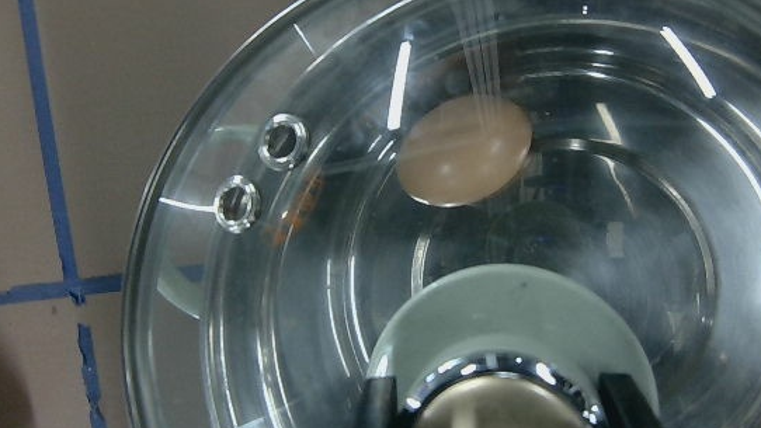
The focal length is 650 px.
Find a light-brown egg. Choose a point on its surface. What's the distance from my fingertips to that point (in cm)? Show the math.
Where the fingertips would meet: pixel (496, 412), depth ~ 16.0 cm
Light-brown egg: pixel (465, 149), depth ~ 27.1 cm
Ahead = object depth - fingertip depth = 27.1 - 16.0 = 11.1 cm
Right of the fingertips ~ -0.5 cm
Down from the fingertips ~ -6.9 cm
Straight-line distance = sqrt(ahead**2 + right**2 + down**2) = sqrt(11.1**2 + (-0.5)**2 + (-6.9)**2) = 13.1 cm
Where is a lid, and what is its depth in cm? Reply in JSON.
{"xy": [603, 114], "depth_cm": 25.9}
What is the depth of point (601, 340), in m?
0.163
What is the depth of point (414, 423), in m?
0.139
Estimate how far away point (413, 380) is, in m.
0.153
